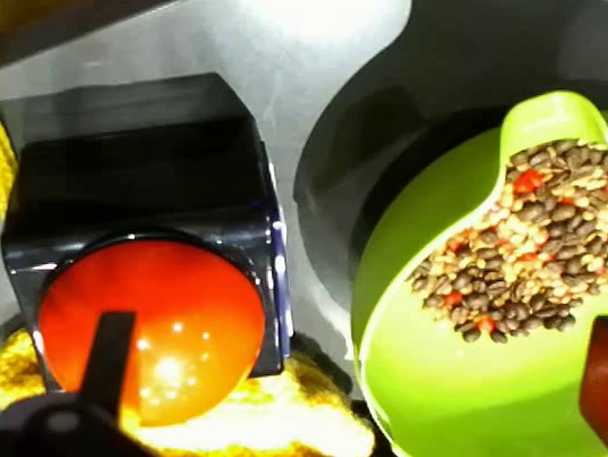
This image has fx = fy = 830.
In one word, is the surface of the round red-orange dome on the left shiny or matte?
Shiny
How far into the scene is pixel x=233, y=409, counting from the camera? No need to be exact.
approximately 408 mm
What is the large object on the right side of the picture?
It is a bright green bowl-like container with a rounded tab on its rim.
Can you tell how far pixel x=527, y=231 is from the camera? No need to be exact.
approximately 421 mm
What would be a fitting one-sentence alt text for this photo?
A glossy red-orange dome set in a black housing sits beside a bright green bowl holding a mix of dark, tan and red bean-like pieces.
